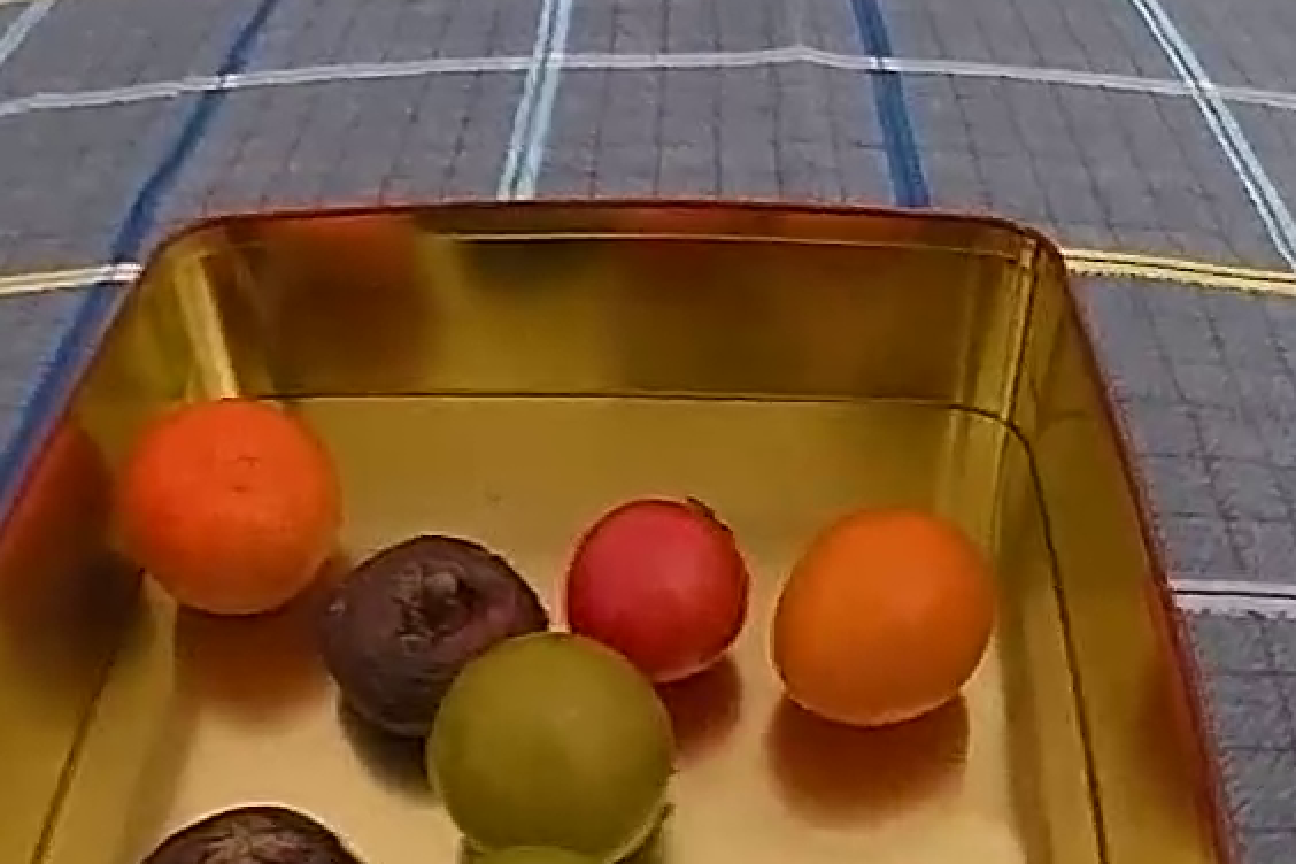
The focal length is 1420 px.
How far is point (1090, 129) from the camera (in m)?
0.362
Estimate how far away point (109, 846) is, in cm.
23.4
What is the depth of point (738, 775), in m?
0.232
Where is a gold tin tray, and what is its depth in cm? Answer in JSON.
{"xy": [497, 368], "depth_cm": 29.3}
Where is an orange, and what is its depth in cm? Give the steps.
Location: (881, 619)
Edges: (882, 508), (882, 724)
Apparent size = 724 - 508 = 216 px
Actual size ≈ 3.5 cm
Depth = focal length × actual size / apparent size = 1420 × 3.5 / 216 = 23.0 cm
